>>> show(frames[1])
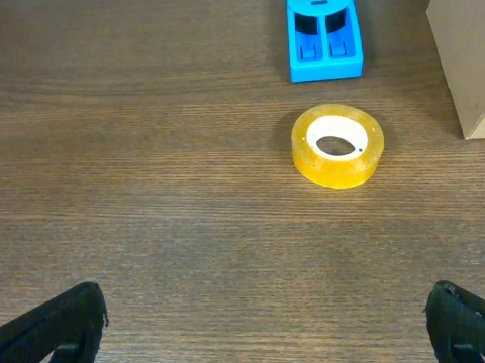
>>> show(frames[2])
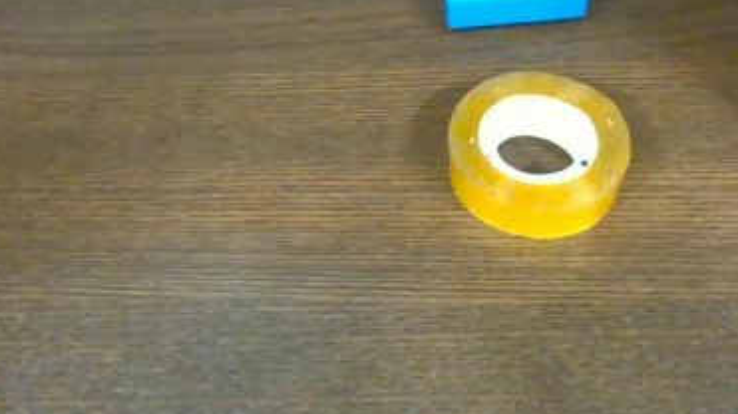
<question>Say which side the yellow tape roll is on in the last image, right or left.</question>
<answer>right</answer>
